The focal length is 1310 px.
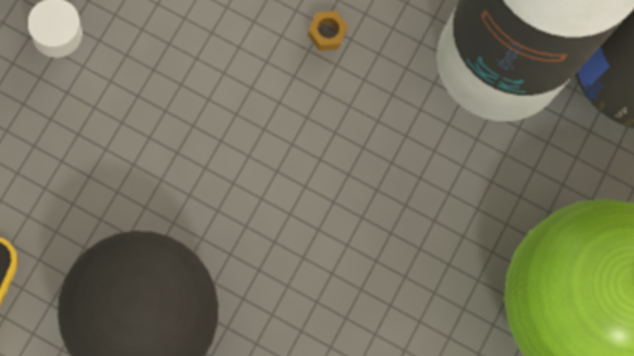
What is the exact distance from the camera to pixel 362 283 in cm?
58.7

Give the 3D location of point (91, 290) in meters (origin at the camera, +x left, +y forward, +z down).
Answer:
(0.089, 0.514, 0.045)

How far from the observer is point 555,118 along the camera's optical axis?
2.013 ft

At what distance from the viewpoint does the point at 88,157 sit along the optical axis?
590 millimetres

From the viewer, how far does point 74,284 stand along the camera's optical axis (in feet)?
1.713

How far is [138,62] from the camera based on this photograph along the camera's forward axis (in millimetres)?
602

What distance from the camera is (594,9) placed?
475 millimetres

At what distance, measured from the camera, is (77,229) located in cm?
58.2

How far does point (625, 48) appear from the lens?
0.554 metres

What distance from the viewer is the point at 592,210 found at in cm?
54.0
